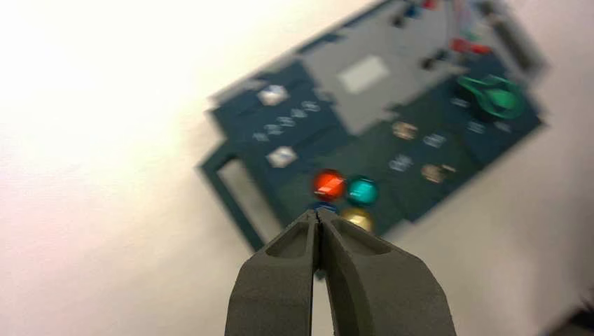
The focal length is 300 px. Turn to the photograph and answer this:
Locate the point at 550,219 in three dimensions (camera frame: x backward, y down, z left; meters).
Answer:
(-0.417, 0.070, -0.352)

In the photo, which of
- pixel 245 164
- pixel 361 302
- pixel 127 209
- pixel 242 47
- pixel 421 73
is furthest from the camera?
pixel 242 47

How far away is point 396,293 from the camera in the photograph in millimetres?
71

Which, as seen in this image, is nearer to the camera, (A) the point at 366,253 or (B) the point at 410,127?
(A) the point at 366,253

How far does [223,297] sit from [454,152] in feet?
1.010

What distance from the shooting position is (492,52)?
0.338 meters

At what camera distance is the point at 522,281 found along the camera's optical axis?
0.404 m

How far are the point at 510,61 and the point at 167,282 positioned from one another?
469 millimetres

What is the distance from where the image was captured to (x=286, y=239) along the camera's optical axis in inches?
3.98

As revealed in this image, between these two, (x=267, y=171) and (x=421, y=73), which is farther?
(x=421, y=73)

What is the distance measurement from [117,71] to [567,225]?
633mm

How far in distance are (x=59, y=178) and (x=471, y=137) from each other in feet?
1.541

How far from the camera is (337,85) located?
1.031 feet

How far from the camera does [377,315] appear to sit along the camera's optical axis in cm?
6.9

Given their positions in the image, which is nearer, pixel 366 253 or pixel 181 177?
pixel 366 253

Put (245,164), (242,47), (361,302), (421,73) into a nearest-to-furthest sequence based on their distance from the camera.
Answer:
(361,302)
(245,164)
(421,73)
(242,47)

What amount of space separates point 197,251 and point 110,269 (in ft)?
0.328

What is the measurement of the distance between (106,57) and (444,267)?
0.507 m

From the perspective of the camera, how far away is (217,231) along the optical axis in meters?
0.366

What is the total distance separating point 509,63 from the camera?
0.340 metres

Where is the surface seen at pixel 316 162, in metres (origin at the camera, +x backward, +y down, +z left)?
(-0.302, -0.007, -0.020)

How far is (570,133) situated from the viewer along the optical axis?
1.425 feet

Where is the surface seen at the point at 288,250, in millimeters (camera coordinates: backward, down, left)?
(-93, 25, 2)
